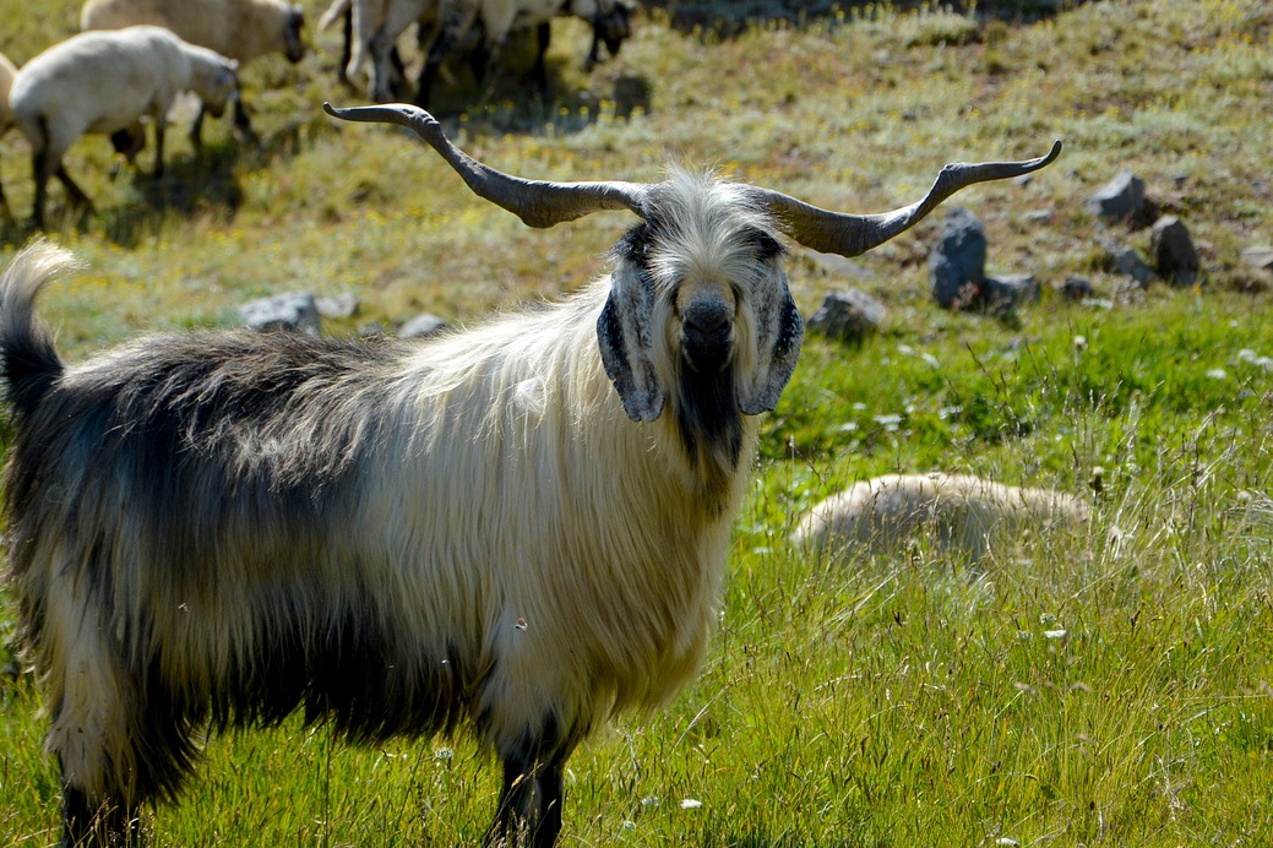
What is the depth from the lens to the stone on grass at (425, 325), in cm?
1925.0
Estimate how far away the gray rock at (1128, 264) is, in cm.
1923.4
